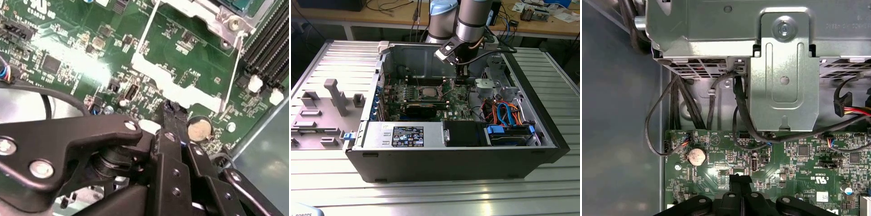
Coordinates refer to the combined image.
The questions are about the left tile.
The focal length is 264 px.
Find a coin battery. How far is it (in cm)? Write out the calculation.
Position in the image: (198, 128)
Endpoints: (198, 115), (201, 142)
Size in pixels = sqrt((201 - 198)^2 + (142 - 115)^2) = 27 px
Actual size ≈ 2.3 cm
Distance = focal length * actual size / size in pixels = 264 * 2.3 / 27 = 22.5 cm
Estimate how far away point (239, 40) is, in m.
0.180
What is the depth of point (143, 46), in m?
0.183
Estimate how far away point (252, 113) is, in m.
0.213
